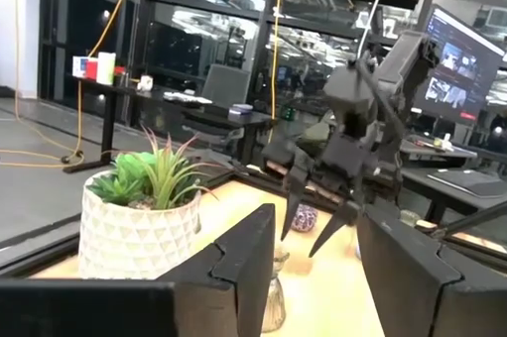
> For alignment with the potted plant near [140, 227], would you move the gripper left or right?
Hmm, left.
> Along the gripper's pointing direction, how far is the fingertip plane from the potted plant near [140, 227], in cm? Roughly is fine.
Approx. 20 cm.
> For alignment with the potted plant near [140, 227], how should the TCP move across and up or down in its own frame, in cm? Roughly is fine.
Move the gripper 17 cm left and 13 cm down.
